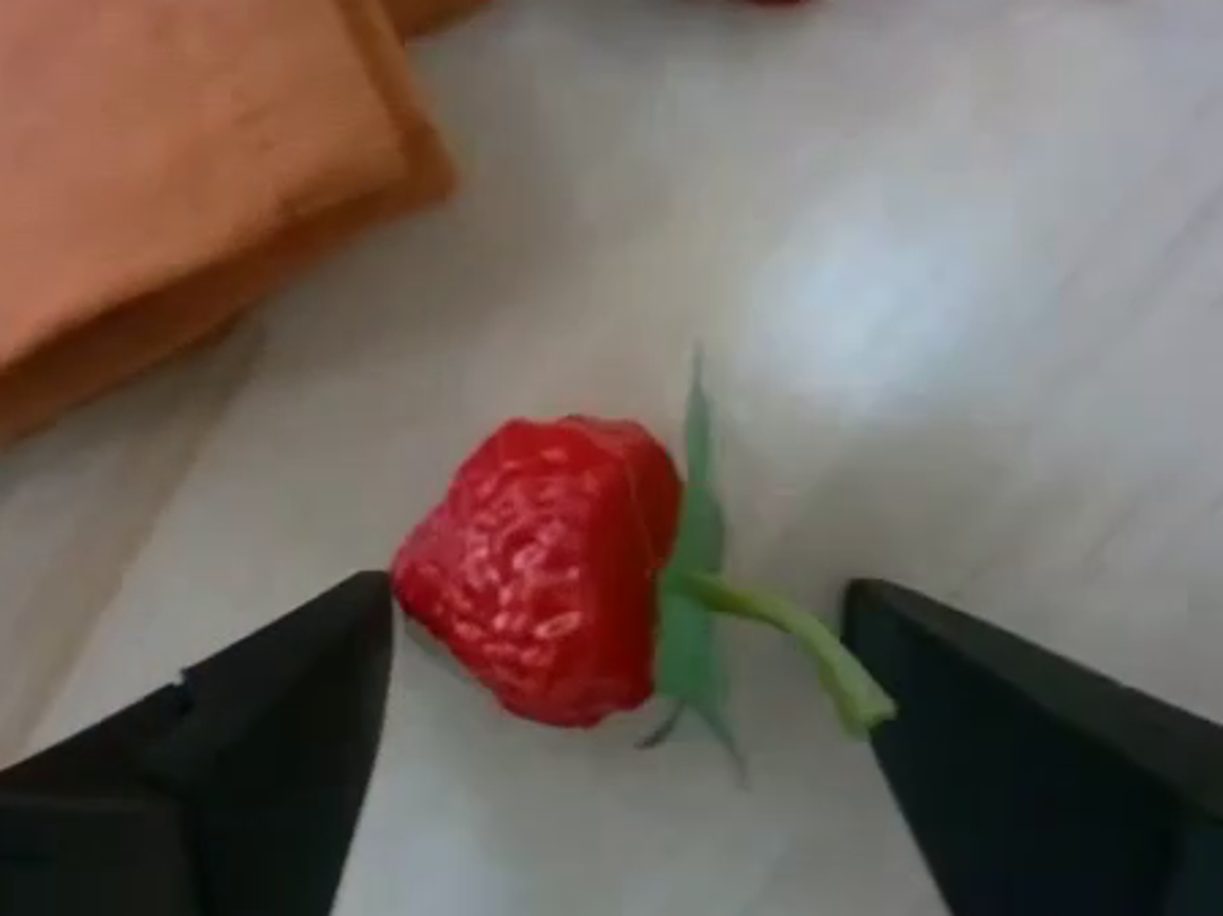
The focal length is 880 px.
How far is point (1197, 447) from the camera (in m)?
0.103
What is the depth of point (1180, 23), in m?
0.095
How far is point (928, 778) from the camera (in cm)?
8.8
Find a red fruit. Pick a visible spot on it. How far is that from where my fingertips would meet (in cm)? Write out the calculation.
Where the fingertips would meet: at (625, 611), depth: about 11.0 cm
Red fruit: at (525, 566), depth: about 9.1 cm
Ahead = object depth - fingertip depth = 9.1 - 11.0 = -1.9 cm
Right of the fingertips: about -1.2 cm
Down from the fingertips: about -0.8 cm
Total distance = sqrt(ahead^2 + right^2 + down^2) = sqrt((-1.9)^2 + (-1.2)^2 + (-0.8)^2) = 2.4 cm
